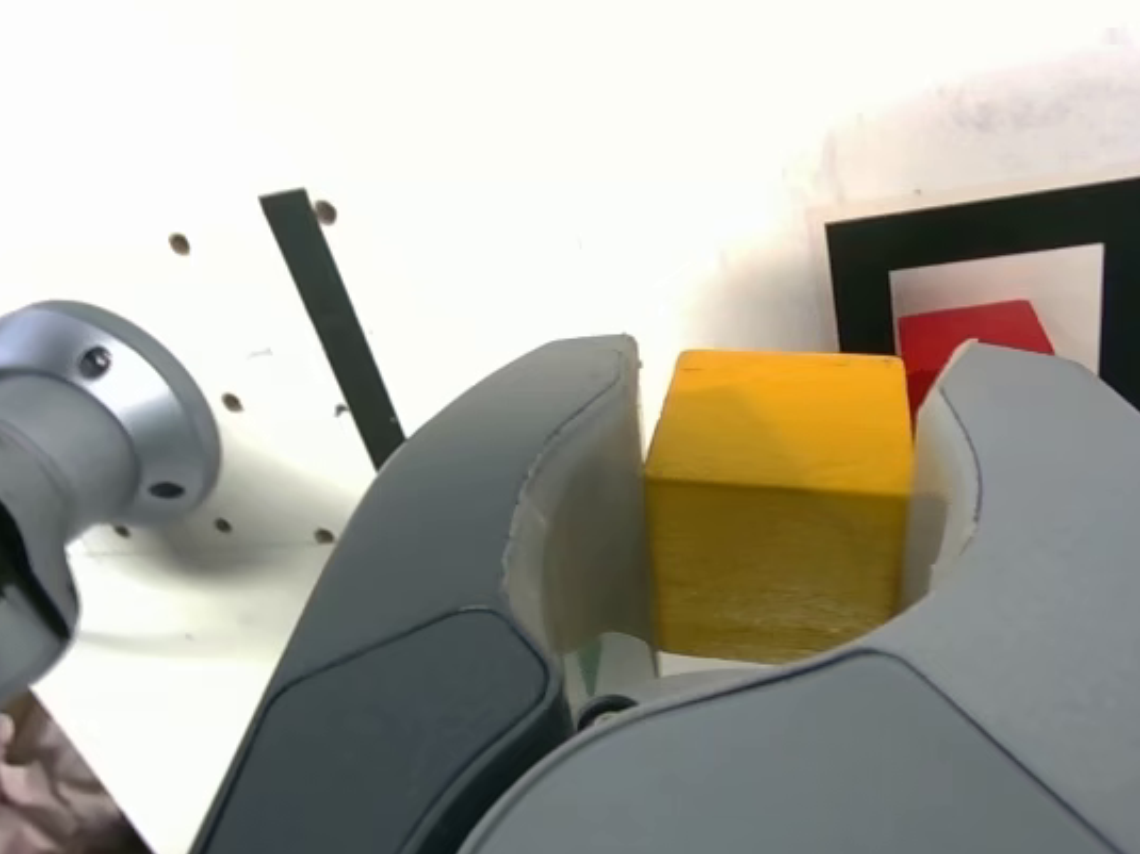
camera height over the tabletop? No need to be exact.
26 cm

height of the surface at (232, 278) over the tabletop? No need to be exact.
0 cm

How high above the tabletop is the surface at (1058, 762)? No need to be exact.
22 cm

